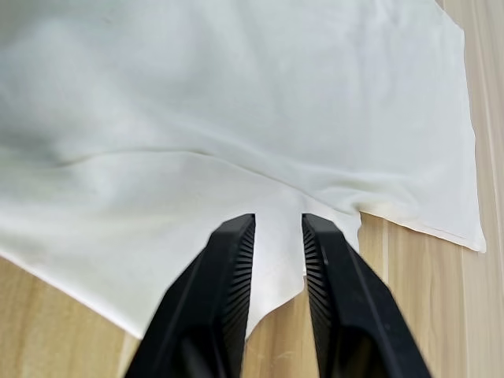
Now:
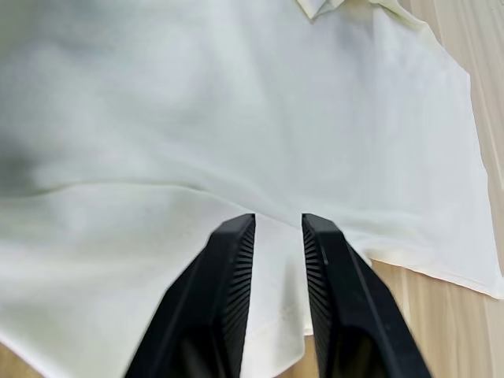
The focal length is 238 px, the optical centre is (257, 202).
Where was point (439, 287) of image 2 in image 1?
[419, 238]
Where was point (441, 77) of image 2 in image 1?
[434, 36]
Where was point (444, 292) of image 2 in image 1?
[423, 243]
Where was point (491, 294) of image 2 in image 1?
[470, 246]
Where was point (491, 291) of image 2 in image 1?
[471, 245]
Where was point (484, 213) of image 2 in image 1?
[469, 173]
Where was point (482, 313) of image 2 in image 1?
[460, 264]
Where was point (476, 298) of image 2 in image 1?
[453, 249]
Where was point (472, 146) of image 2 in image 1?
[462, 107]
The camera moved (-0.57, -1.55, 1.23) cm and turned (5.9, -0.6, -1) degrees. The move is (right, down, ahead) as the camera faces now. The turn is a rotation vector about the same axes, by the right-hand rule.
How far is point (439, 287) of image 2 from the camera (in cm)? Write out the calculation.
Match in image 1: (419, 238)
Lens distortion: small
Corrected for the turn = (419, 238) rotated by (-5.9, 0.6, 1) degrees = (425, 267)
Disparity in y = 267 − 287 = -20 px
Pixels from centre = 267 − 202 = 65 px
Depth = (focal length × move down − pixels from centre × move ahead) / disparity = (238 × (-1.55) − 65 × 1.23) / (-20) = (-368.9 − 79.95) / (-20) = -448.85 / (-20) = 22.4 cm
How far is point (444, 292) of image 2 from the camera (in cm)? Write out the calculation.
Match in image 1: (423, 243)
Lens distortion: small
Corrected for the turn = (423, 243) rotated by (-5.9, 0.6, 1) degrees = (430, 272)
Disparity in y = 272 − 292 = -20 px
Pixels from centre = 272 − 202 = 70 px
Depth = (focal length × move down − pixels from centre × move ahead) / disparity = (238 × (-1.55) − 70 × 1.23) / (-20) = (-368.9 − 86.1) / (-20) = -455 / (-20) = 22.8 cm
